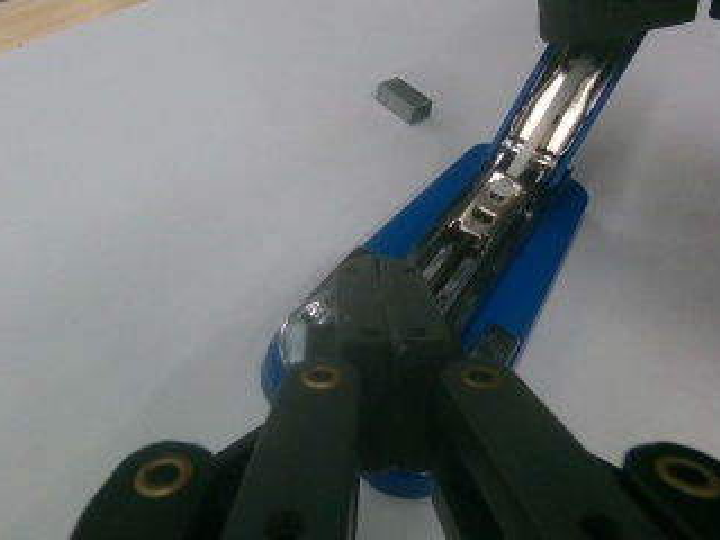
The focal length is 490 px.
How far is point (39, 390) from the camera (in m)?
0.13
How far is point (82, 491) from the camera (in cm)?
11.5
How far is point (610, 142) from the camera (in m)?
0.22
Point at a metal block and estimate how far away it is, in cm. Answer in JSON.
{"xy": [403, 100], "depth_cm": 21.8}
